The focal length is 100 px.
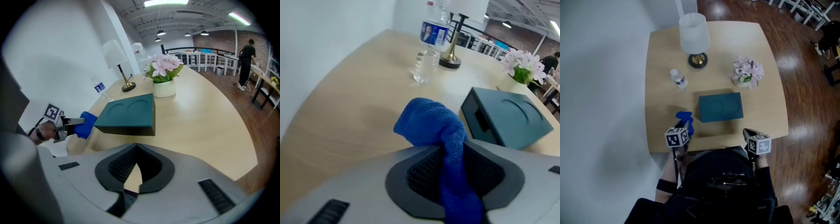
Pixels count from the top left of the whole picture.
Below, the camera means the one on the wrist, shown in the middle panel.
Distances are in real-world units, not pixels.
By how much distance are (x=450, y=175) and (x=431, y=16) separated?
0.270 meters

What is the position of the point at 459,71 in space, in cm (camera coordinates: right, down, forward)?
(16.2, -17.1, 38.6)

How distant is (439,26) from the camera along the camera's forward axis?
0.166m

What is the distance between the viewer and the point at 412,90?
27.1 cm

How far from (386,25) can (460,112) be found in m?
0.783

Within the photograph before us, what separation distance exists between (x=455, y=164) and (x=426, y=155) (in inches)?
1.42

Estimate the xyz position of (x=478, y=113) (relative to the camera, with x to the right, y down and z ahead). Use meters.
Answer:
(0.113, 0.006, 0.182)

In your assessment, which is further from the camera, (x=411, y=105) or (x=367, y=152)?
(x=367, y=152)

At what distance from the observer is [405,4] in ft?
2.128

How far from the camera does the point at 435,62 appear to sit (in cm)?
25.3

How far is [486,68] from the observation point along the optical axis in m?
0.477

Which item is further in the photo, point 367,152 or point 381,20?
point 381,20

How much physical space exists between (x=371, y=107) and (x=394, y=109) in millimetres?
49

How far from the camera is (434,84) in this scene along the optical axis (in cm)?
30.2

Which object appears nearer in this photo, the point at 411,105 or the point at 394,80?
the point at 411,105

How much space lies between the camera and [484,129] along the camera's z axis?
165 millimetres

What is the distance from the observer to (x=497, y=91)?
0.682 feet
